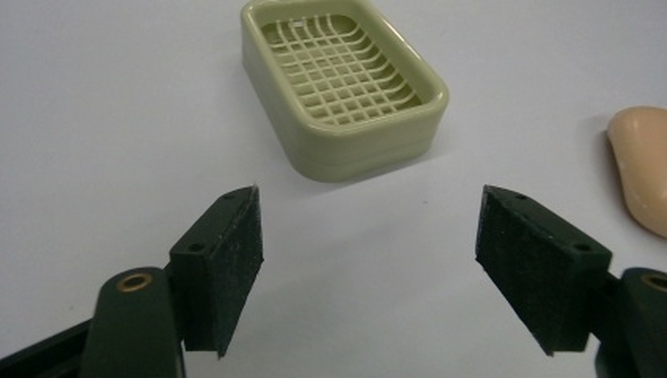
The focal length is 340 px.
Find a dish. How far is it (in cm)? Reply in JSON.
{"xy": [343, 84], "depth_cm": 19.3}
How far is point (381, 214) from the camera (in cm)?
16.6
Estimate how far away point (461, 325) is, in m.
0.140
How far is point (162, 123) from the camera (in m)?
0.183
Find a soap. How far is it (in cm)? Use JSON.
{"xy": [641, 166], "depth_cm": 17.8}
